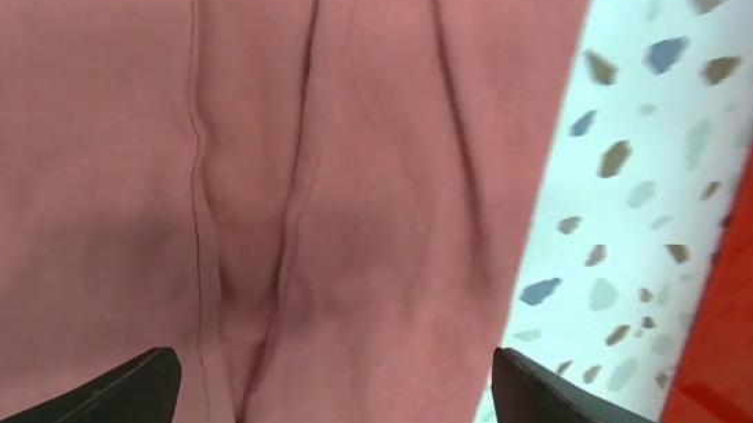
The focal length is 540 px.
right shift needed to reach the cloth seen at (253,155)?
No
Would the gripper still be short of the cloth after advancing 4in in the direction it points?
No
